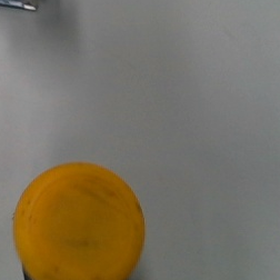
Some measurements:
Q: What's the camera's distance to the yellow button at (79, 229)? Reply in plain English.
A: The yellow button at (79, 229) sits about 12.1 centimetres away.
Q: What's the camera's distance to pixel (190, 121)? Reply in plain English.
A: Pixel (190, 121) sits about 22.4 centimetres away.
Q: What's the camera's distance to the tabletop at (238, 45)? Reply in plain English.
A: The tabletop at (238, 45) sits about 24.4 centimetres away.
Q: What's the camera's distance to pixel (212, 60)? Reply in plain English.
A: Pixel (212, 60) sits about 23.7 centimetres away.
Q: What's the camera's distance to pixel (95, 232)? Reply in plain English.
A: Pixel (95, 232) sits about 12.1 centimetres away.
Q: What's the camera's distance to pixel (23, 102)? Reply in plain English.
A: Pixel (23, 102) sits about 20.6 centimetres away.
